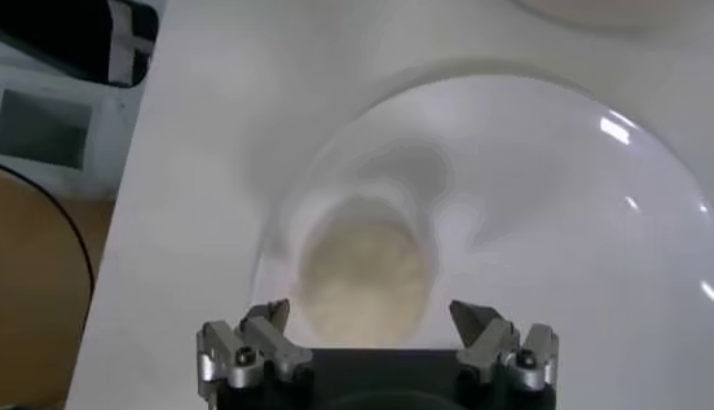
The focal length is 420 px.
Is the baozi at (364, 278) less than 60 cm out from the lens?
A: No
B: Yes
B
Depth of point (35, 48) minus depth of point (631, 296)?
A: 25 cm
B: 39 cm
B
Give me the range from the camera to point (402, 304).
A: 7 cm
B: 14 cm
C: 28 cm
C
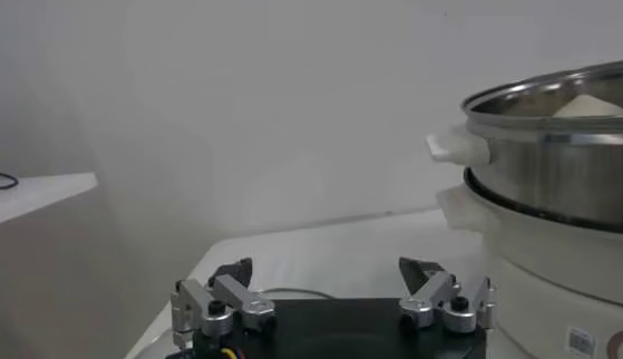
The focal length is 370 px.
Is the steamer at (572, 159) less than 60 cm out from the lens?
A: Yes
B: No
A
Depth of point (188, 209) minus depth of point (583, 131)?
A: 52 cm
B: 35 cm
A
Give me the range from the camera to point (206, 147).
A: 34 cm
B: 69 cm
B
